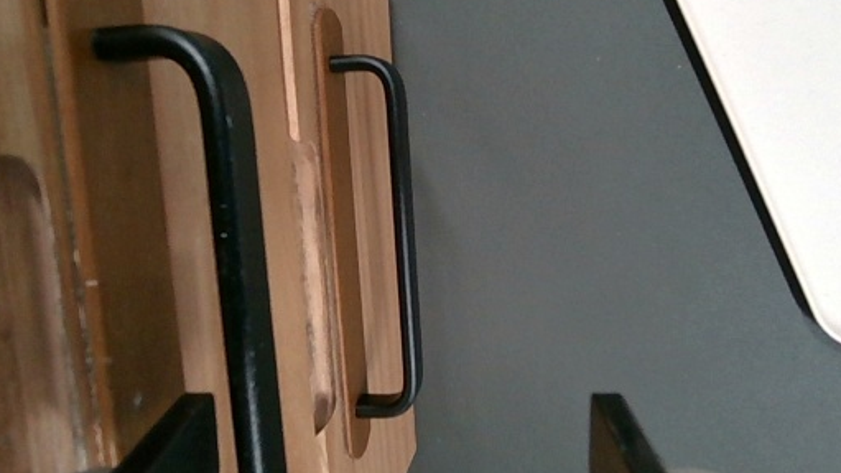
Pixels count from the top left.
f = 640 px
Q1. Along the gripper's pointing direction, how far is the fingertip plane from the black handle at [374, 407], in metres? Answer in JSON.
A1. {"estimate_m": 0.135}

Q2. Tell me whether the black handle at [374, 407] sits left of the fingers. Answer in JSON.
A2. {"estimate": true}

